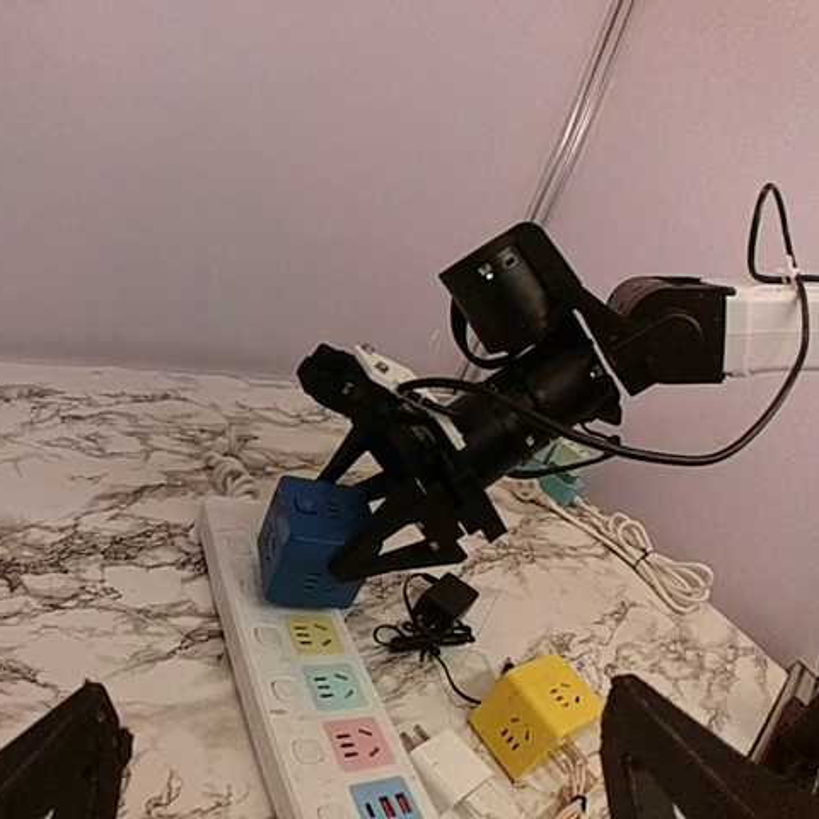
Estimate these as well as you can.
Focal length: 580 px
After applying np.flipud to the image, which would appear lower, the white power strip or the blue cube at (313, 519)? the blue cube
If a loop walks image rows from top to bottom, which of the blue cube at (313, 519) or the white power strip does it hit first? the blue cube
